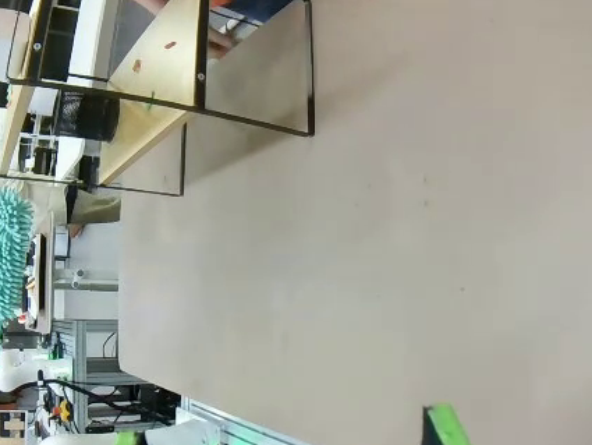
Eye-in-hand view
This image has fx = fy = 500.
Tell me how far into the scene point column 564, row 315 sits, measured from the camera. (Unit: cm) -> 33.9 cm
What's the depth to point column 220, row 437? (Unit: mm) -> 1016 mm
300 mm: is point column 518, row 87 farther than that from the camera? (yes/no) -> yes
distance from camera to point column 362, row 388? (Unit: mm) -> 504 mm
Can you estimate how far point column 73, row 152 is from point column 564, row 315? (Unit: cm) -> 204.4 cm
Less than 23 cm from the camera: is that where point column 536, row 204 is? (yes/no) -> no
